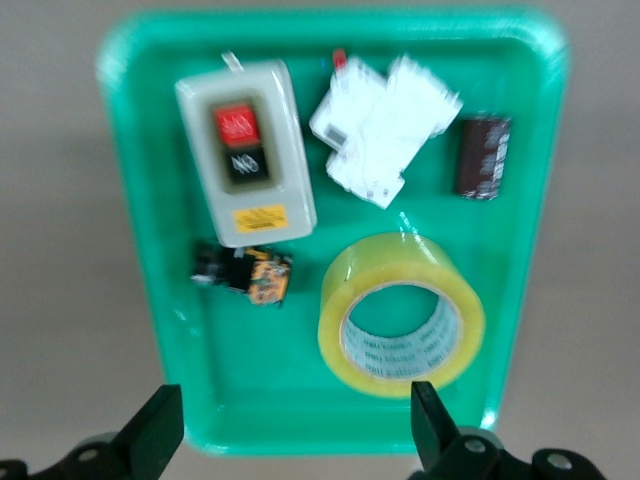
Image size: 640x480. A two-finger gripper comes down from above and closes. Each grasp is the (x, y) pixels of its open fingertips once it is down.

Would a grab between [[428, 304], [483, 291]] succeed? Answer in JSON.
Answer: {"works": true}

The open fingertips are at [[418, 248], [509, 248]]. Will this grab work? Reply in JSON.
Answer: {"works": false, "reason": "finger_hits_object"}

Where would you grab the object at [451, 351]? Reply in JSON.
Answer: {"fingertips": [[309, 335], [362, 321]]}

